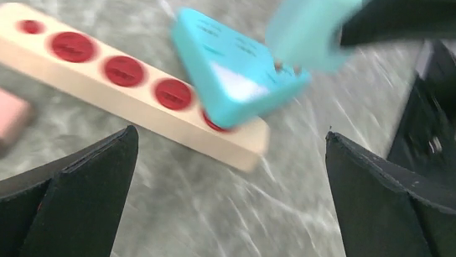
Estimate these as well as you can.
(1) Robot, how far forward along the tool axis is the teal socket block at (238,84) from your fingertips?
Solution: 104 millimetres
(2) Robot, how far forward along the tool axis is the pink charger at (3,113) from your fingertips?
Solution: 59 millimetres
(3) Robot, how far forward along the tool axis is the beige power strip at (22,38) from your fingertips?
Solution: 112 millimetres
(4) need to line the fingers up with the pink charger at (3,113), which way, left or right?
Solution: Left
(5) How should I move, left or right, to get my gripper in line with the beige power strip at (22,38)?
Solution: Left
